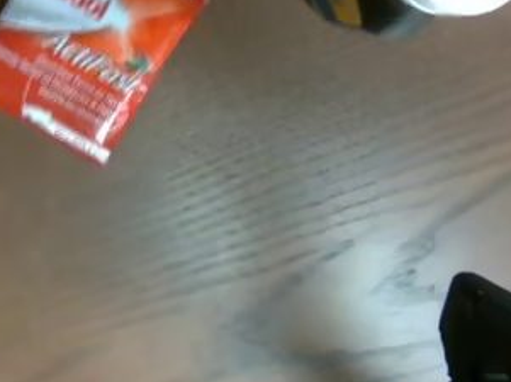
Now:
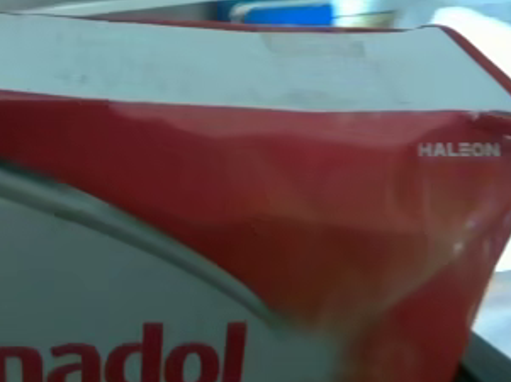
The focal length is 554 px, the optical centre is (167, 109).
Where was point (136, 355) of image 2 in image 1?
moved
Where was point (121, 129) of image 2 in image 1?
moved
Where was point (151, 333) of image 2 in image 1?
moved
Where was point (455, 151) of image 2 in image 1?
moved
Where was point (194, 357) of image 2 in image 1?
moved
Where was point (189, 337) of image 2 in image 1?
moved
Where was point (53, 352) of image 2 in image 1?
moved
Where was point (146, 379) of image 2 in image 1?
moved
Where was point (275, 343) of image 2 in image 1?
moved
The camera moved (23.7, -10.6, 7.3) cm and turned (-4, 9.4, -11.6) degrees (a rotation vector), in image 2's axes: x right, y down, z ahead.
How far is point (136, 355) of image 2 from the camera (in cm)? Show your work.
Same point in image 1: it moved, so can't triangulate
Depth by eye ≈ 5.9 cm
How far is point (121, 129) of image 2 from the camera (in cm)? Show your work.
Same point in image 1: it moved, so can't triangulate
Depth by eye ≈ 5.4 cm
